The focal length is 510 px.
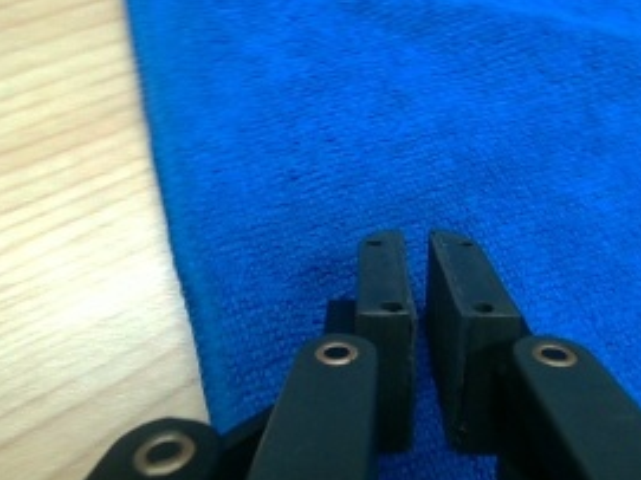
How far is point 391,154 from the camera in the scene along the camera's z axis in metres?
0.156

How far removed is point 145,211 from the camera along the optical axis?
150mm

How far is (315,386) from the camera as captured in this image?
0.212 ft

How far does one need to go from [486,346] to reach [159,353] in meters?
0.090

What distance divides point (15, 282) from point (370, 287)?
10.5 centimetres

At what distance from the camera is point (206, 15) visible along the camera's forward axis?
17.5cm

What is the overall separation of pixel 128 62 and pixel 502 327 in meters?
0.150

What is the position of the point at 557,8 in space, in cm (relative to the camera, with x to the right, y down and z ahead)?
(9.0, -8.8, 18.7)

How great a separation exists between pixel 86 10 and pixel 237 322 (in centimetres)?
12.8

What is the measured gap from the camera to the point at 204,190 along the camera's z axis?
14.1 cm

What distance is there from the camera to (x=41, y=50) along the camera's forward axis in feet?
0.563

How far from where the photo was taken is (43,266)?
0.143 meters

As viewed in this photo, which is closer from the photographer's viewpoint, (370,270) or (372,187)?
(370,270)

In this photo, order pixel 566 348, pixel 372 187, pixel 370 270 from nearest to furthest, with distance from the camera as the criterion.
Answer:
pixel 566 348 → pixel 370 270 → pixel 372 187

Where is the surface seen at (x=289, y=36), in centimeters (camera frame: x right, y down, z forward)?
(-1.0, -6.8, 17.2)

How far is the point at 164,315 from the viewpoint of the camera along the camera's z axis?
0.137m

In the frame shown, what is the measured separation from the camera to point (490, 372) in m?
0.076

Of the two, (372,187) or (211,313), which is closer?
(211,313)

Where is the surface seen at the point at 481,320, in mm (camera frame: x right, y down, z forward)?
(24, 12, 75)

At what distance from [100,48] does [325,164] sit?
0.087m

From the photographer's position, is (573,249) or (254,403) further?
(573,249)

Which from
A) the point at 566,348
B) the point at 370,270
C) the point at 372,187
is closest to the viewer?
the point at 566,348

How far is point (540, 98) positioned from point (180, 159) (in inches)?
4.65
